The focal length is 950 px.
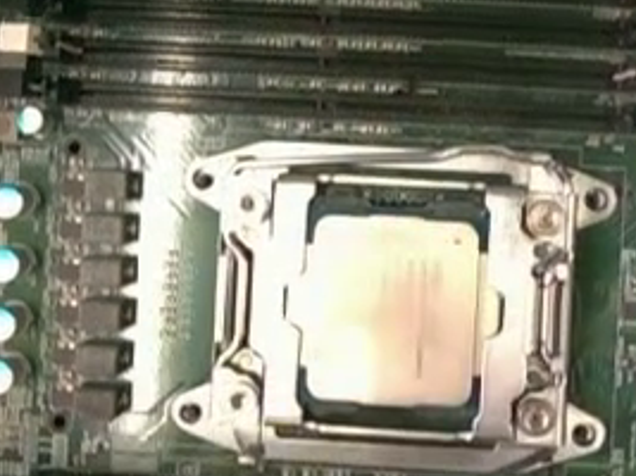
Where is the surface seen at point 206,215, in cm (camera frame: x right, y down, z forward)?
(-2.6, -0.6, 23.0)

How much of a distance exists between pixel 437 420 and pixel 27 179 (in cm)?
11.3

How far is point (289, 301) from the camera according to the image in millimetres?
223

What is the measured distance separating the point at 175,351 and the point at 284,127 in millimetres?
60

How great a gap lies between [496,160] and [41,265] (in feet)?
0.367

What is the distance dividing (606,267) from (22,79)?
0.462ft

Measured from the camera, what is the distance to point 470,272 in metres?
0.216

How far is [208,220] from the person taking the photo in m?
0.230

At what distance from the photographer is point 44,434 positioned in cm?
23.6

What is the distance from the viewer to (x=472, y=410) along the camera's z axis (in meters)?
0.219

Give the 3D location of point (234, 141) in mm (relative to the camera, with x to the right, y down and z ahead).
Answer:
(-20, -23, 229)

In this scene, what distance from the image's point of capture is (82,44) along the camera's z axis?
227 millimetres

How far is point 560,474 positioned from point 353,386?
0.054 m

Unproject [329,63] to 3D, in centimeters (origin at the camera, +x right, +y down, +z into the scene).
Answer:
(0.3, -4.2, 22.3)

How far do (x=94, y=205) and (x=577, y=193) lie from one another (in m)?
0.115

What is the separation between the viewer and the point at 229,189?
0.226 metres

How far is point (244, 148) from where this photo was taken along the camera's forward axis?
22.7cm

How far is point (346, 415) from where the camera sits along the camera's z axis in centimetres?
22.5
